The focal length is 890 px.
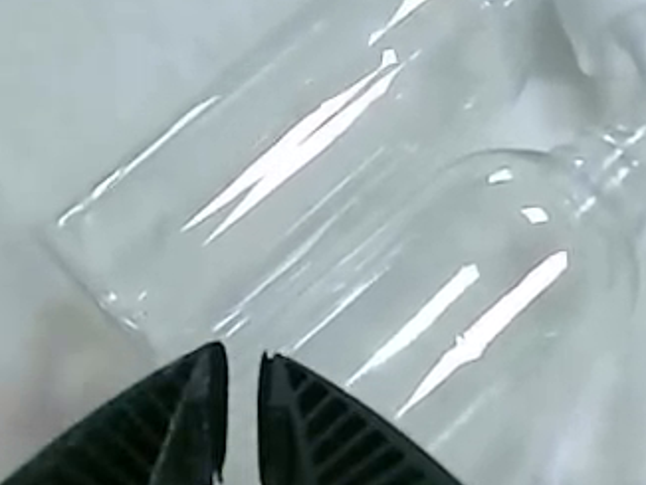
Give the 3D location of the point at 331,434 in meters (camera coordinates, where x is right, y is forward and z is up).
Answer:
(0.001, 0.118, -0.026)

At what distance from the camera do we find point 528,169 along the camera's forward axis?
18.8 centimetres

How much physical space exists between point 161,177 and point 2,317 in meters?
0.044

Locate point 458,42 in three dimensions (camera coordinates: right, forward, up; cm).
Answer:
(3.0, 20.0, 4.4)

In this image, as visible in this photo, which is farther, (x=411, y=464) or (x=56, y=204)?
(x=56, y=204)

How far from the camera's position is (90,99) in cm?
20.0

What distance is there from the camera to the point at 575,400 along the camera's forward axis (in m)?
0.174

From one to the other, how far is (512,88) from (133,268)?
0.090 meters

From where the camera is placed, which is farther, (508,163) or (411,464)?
(508,163)

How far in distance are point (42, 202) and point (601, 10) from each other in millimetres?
125

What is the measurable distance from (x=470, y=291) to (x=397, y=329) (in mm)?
16

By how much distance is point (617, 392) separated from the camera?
17.4cm

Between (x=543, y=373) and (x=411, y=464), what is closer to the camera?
(x=411, y=464)

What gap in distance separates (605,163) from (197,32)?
0.094 metres

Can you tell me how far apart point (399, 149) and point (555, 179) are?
0.108ft

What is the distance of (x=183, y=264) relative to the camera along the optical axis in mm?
186

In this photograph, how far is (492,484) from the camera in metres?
0.169

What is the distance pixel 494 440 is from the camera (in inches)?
6.77

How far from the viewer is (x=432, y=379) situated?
0.175 m

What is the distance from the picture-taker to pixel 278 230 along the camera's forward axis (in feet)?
0.618

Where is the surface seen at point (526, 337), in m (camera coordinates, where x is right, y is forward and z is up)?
(0.040, 0.177, -0.019)
